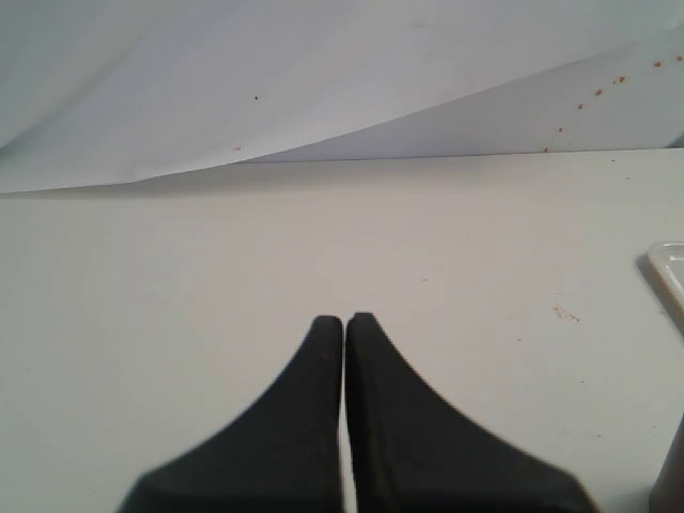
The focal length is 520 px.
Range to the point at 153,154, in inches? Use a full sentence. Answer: The z-distance from the camera to the point at 153,154 is 24.2 in.
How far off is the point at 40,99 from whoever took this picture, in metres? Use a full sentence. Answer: In camera coordinates, the point at 40,99 has a depth of 0.572 m.
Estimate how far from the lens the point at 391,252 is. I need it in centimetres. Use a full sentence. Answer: The point at 391,252 appears at a camera distance of 49.0 cm.
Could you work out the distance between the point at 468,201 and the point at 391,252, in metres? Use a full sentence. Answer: A straight line from the point at 468,201 to the point at 391,252 would be 0.129 m long.
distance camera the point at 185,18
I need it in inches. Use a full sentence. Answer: From the viewpoint of this photo, the point at 185,18 is 20.8 in away.
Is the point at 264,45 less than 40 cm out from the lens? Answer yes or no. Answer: No.
